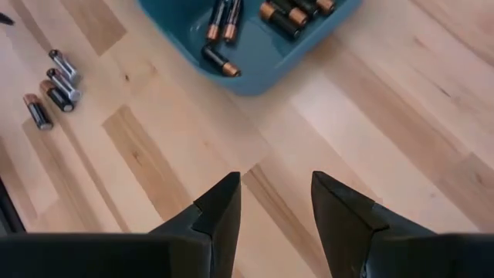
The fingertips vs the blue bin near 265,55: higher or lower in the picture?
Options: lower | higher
lower
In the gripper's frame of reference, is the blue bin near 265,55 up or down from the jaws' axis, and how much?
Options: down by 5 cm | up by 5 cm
up by 5 cm
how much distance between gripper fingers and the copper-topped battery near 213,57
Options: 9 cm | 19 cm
19 cm
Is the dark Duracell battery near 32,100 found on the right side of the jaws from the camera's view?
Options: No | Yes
No
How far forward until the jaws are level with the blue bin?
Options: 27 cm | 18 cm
18 cm
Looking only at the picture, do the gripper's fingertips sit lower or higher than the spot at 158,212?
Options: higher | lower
higher
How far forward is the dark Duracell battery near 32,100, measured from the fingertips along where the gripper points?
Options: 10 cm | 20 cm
20 cm
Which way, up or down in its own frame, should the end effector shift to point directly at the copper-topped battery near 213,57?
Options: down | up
up
